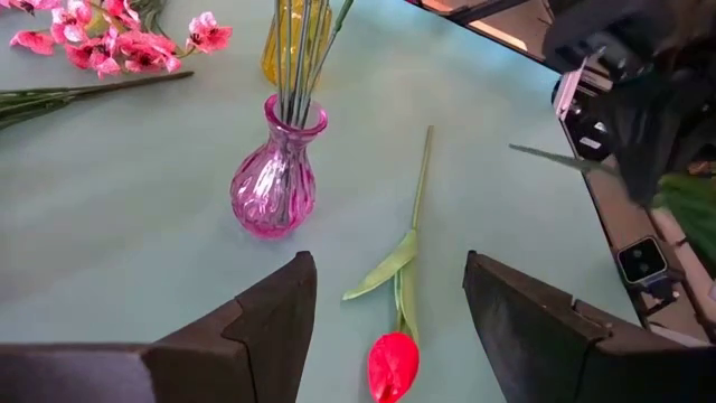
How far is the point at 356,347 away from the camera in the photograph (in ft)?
0.829

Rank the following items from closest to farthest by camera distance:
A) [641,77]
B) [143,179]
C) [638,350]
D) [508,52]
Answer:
[638,350] < [641,77] < [143,179] < [508,52]

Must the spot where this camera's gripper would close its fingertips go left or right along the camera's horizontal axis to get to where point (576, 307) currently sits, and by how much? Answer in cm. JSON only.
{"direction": "right", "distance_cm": 3.2}

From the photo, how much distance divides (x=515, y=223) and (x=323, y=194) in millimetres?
215

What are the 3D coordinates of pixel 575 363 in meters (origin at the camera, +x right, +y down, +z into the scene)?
(0.036, 0.027, 0.060)

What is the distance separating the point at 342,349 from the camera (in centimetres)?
24.8

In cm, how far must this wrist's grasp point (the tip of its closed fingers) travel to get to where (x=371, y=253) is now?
19.7

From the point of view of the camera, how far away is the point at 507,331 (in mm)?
82

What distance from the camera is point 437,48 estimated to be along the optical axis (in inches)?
23.48

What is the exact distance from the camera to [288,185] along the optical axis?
9.16 inches

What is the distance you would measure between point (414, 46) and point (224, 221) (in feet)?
1.441

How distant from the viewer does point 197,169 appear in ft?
0.970

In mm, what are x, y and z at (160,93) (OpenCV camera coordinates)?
(-185, -103, 331)

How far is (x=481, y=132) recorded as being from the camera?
48.6cm

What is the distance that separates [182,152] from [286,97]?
14.7 centimetres

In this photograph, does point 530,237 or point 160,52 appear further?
point 530,237

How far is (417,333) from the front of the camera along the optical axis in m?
0.267

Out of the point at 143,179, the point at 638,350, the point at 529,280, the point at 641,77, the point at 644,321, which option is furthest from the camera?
the point at 644,321

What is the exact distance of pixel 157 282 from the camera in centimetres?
23.3

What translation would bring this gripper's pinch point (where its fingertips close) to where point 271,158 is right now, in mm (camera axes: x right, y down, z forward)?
(-66, -48, 117)

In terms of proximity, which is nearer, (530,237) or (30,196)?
(30,196)

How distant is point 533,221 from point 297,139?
1.026 feet

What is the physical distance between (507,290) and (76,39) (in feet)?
1.203

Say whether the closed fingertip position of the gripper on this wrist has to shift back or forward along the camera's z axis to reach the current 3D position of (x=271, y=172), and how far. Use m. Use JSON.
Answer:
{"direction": "forward", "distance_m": 0.118}

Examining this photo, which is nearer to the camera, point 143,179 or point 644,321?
point 143,179

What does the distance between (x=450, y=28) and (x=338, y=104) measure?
0.378 m

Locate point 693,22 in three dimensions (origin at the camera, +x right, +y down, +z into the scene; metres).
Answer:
(0.184, -0.101, 0.199)
